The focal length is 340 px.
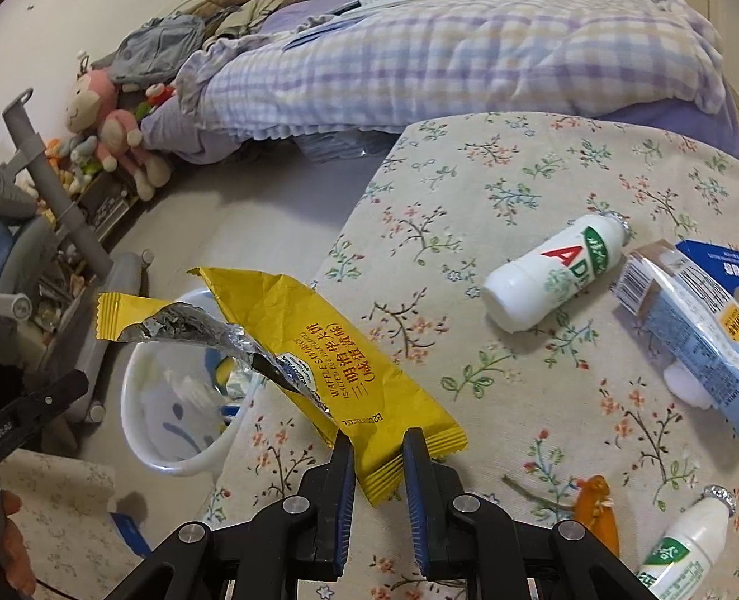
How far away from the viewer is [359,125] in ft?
1.867

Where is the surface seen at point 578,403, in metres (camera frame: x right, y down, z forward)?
(0.113, 0.052, 0.155)

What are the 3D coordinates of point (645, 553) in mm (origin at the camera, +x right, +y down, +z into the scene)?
(141, 121, 94)

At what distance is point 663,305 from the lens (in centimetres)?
13.1

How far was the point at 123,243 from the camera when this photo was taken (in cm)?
127.8

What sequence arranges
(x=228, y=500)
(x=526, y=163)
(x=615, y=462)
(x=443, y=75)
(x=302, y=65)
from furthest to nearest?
(x=302, y=65) → (x=443, y=75) → (x=526, y=163) → (x=228, y=500) → (x=615, y=462)

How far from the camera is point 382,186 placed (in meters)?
0.316

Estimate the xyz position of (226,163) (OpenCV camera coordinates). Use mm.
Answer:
(-574, -570, 1244)

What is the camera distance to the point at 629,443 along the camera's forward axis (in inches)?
5.20

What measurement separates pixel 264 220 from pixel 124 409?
0.725 meters

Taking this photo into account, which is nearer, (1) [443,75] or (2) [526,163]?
(2) [526,163]

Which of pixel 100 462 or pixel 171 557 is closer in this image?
pixel 171 557

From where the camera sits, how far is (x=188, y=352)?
0.367 m

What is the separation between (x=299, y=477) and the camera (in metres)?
0.176

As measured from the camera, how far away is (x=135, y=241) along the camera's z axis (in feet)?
4.018

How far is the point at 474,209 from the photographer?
255 mm

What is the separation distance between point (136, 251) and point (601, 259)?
4.844 ft

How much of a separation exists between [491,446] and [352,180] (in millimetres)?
846

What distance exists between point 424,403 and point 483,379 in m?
0.060

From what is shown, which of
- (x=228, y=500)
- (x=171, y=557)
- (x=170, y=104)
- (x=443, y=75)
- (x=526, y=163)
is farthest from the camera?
(x=170, y=104)

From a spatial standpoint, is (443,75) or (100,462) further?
(100,462)

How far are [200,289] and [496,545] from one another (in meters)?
0.348

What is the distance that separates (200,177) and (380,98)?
1129 millimetres
